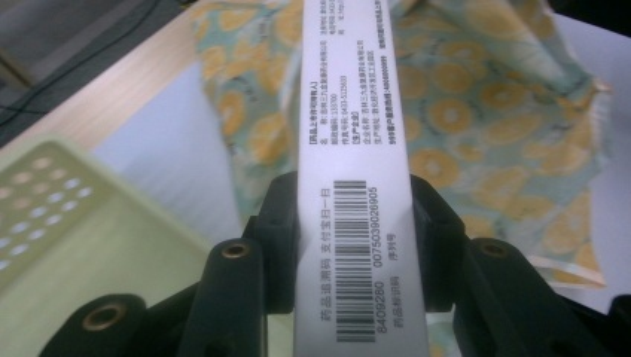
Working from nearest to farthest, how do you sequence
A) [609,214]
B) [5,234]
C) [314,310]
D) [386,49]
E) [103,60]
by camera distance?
[314,310] → [386,49] → [5,234] → [609,214] → [103,60]

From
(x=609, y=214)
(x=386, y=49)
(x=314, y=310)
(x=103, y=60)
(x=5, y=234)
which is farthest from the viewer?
(x=103, y=60)

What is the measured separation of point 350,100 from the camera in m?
0.09

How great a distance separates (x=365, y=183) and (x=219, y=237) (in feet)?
0.76

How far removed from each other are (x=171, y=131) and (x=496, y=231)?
1.067 ft

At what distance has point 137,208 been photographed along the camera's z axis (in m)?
0.29

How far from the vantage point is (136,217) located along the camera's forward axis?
28.4 centimetres

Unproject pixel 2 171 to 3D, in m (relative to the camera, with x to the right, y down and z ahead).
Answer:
(-0.213, -0.005, 0.218)

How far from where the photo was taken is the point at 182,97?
356 millimetres

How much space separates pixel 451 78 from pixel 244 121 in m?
0.23

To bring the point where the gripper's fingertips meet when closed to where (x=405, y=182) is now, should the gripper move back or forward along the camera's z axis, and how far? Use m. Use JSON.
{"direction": "back", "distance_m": 0.039}

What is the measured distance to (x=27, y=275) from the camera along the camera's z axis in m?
0.26

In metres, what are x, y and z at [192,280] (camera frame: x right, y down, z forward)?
(-0.100, 0.082, 0.261)

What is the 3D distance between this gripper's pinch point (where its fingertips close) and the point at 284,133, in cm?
19.5

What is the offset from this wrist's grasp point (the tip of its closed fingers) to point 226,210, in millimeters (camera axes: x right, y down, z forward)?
(-90, 21, 179)

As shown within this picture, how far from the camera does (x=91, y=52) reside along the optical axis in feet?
4.39

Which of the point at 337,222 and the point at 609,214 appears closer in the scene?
the point at 337,222

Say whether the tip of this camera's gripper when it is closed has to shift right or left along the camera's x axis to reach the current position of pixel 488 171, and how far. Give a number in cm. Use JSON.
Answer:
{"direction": "right", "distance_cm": 15.6}

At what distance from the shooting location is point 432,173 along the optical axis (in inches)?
12.12

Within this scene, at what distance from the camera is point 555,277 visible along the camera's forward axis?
26.3cm

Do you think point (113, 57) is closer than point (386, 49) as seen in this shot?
No

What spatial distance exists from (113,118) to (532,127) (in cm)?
45.1

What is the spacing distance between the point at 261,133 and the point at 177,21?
0.27 m

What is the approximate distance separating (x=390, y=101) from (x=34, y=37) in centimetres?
185.8

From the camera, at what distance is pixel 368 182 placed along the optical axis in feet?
0.24

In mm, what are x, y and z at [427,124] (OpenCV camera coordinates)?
(116, -56, 333)

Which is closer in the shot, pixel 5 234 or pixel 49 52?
pixel 5 234
